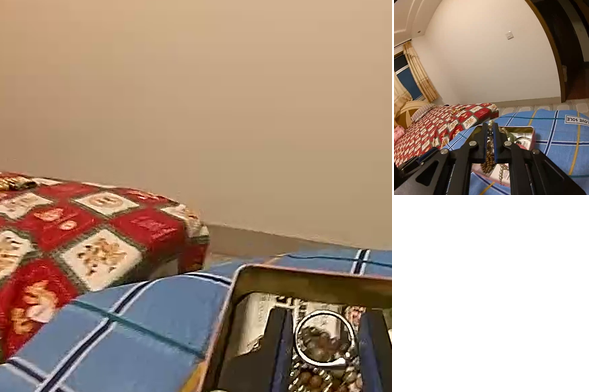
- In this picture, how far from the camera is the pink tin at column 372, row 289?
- 27.6 cm
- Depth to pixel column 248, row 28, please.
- 122.4 cm
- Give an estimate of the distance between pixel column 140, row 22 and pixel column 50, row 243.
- 111.2 cm
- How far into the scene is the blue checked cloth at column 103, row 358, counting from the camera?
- 26.7 cm
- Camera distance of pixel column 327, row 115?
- 123.9 cm
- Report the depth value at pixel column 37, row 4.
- 146.4 cm
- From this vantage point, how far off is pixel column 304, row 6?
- 113.8 cm
